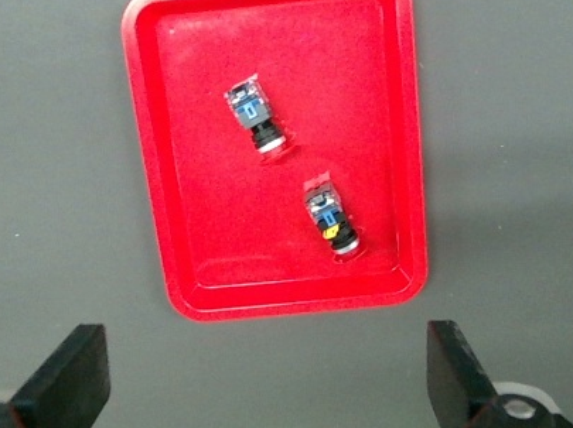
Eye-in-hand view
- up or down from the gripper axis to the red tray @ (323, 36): Up.
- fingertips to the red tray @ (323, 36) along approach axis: 0.372 meters.
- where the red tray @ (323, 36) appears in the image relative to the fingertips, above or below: Above.
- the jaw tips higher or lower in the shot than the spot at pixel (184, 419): Higher.
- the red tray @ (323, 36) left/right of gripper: Right.
